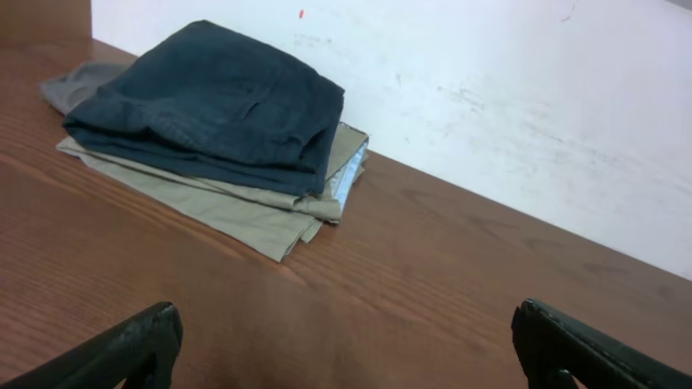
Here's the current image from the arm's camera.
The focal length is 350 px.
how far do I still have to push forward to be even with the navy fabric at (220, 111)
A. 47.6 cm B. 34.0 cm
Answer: B
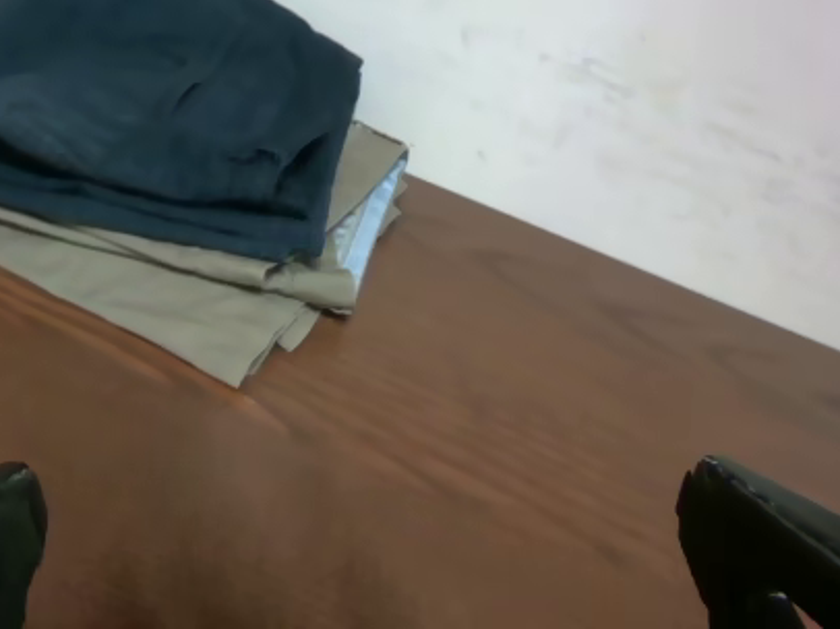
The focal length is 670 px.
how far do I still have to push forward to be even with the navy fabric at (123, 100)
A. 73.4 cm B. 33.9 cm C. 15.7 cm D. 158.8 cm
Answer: B
